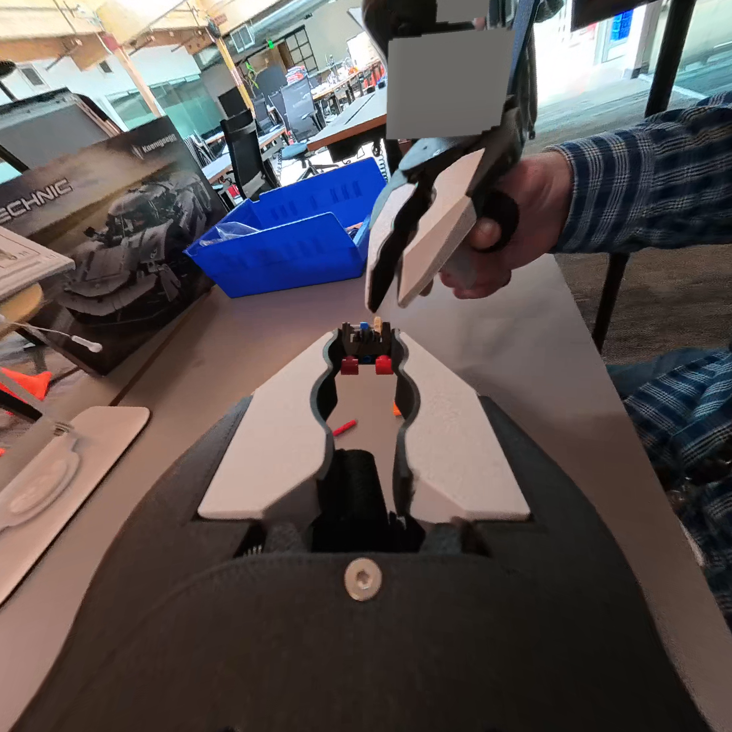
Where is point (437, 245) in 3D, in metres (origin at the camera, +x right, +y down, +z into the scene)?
(0.036, -0.060, 0.153)

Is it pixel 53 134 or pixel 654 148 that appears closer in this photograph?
pixel 654 148

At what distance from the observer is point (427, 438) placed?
7.9 centimetres

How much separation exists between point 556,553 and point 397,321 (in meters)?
0.314

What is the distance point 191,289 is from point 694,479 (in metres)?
0.718

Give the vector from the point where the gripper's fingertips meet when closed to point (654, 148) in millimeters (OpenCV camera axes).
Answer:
(215, -146, 77)

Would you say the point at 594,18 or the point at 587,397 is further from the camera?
the point at 594,18

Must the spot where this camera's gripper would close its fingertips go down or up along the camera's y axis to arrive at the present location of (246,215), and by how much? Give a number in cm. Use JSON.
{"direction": "up", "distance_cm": 28.4}

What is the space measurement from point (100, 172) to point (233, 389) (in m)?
0.416

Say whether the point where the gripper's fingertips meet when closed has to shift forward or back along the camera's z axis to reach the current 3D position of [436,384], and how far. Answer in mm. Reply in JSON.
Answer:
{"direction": "back", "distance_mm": 53}

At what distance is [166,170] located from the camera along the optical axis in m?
0.537

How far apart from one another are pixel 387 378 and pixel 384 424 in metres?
0.053

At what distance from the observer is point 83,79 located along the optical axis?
4896 mm

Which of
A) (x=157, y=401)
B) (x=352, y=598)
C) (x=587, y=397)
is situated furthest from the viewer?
(x=157, y=401)

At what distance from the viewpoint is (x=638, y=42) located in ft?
9.003

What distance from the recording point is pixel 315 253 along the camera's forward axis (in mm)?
435

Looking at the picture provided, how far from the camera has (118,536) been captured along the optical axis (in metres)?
0.059

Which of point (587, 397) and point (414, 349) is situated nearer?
point (414, 349)

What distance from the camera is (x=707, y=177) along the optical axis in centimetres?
22.9

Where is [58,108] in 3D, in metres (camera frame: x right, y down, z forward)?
(-0.632, -0.530, 0.632)

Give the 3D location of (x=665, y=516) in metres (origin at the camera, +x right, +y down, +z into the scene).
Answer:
(0.162, 0.081, 0.166)

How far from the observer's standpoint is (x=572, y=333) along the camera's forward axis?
0.266 m

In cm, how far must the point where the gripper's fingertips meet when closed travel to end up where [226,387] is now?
29.0

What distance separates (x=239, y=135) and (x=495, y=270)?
2429 mm

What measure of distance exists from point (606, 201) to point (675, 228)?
0.073 meters

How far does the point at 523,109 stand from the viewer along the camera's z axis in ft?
7.504

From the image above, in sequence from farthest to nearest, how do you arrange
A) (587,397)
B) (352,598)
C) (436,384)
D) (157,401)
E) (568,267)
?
(568,267) → (157,401) → (587,397) → (436,384) → (352,598)
